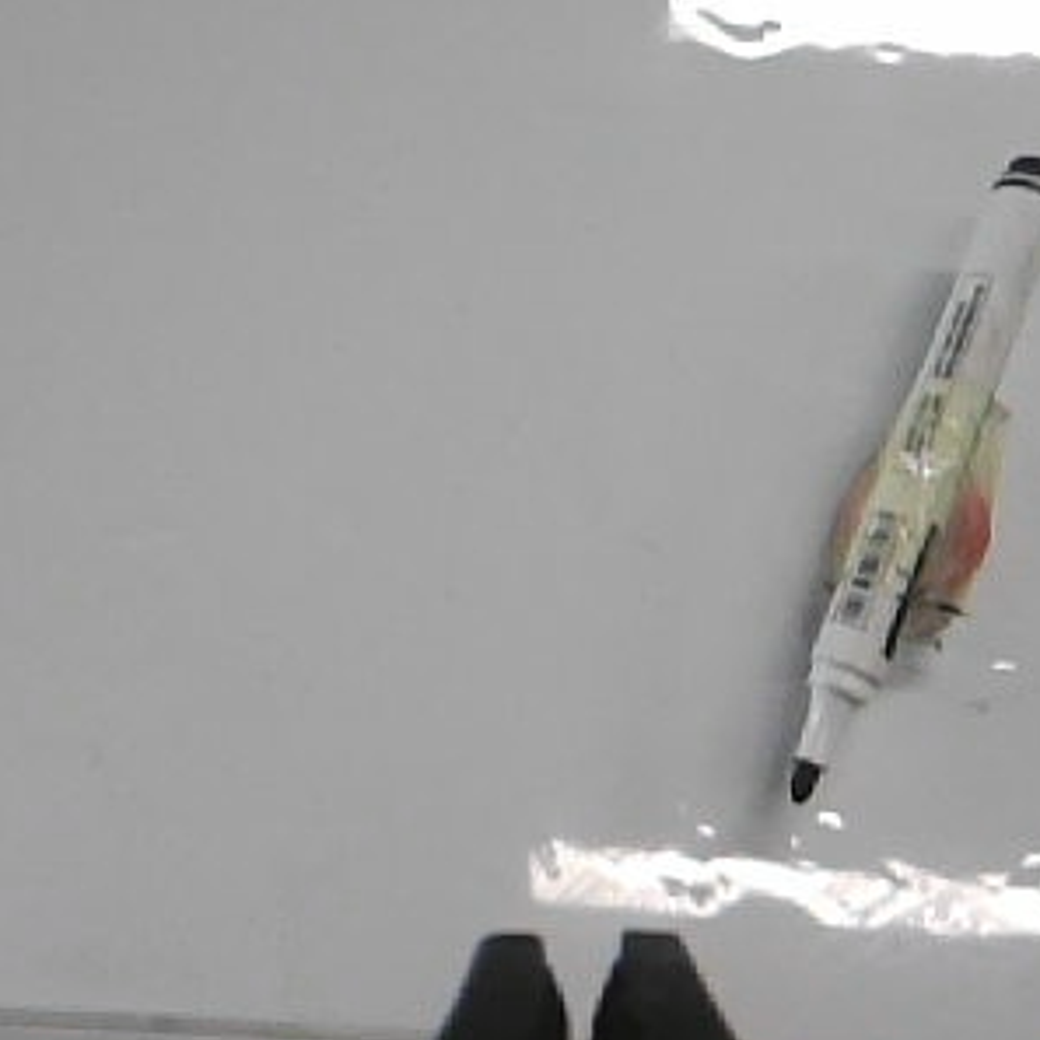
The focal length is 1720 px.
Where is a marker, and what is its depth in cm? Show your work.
Position in the image: (915, 516)
Opposite edges: (869, 469), (991, 497)
Span in the image = √((991 − 869)² + (497 − 469)²) = 125 px
Real span ≈ 2.4 cm
Distance = focal length × real span ÷ span in the image = 1720 × 2.4 ÷ 125 = 33.0 cm
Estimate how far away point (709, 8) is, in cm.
37.4
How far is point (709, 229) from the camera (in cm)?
36.2
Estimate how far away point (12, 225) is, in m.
0.346
